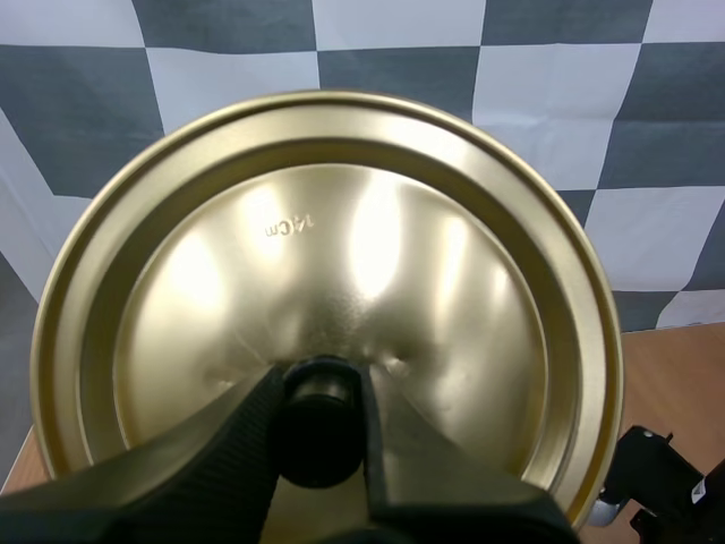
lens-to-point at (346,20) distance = 15.4 in
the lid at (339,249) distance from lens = 5.7 in
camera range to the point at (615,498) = 13.2 in
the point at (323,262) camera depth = 5.7 in
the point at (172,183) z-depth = 5.5 in
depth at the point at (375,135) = 5.6 in
